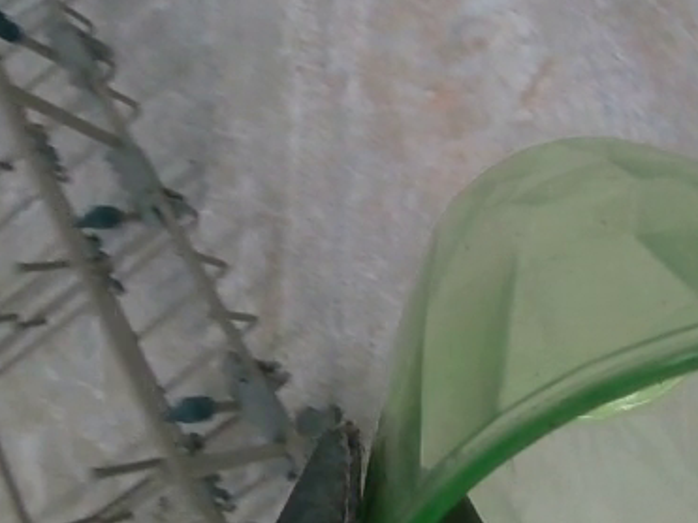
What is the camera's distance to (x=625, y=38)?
0.34m

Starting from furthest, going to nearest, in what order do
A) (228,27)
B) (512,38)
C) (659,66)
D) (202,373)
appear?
1. (228,27)
2. (202,373)
3. (512,38)
4. (659,66)

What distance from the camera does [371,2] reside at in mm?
379

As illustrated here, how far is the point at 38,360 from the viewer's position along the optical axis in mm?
407

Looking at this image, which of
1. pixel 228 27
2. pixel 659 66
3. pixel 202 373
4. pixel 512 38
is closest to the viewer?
pixel 659 66

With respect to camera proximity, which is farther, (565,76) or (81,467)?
(81,467)

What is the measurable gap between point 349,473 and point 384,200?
284 mm

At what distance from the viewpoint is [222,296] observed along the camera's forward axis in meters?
0.38

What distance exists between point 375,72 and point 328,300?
118mm

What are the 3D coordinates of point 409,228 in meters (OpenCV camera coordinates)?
(0.029, -0.016, 0.353)

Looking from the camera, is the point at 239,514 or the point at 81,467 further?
the point at 81,467

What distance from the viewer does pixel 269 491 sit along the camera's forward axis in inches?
13.90

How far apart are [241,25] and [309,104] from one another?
66 millimetres

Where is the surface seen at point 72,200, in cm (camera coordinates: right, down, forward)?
(-15.4, -3.4, 41.1)

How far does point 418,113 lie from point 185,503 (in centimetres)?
22.1

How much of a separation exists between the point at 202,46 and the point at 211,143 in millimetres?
60

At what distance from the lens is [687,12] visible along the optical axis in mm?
328

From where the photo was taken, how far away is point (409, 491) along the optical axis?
0.07m

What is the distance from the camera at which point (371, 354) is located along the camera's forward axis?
1.147ft

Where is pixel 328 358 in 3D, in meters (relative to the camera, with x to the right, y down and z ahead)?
(-0.010, 0.045, 0.356)

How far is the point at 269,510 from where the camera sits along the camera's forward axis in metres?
0.35

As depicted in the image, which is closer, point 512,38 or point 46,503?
point 512,38

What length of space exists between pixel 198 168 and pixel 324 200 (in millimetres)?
76
